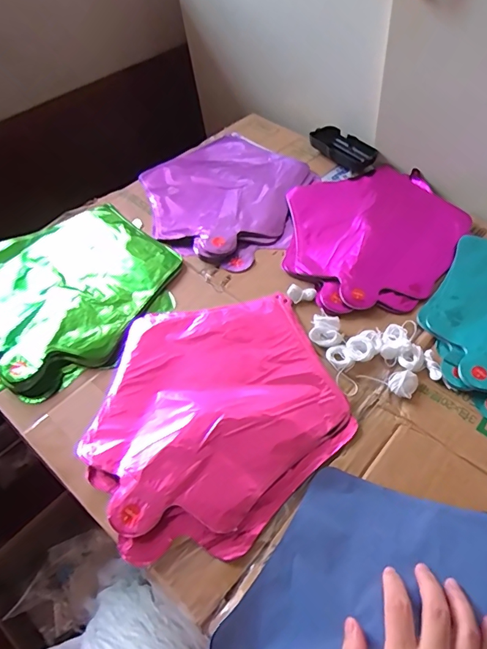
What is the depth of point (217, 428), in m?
0.42
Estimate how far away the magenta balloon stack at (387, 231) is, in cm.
57.3
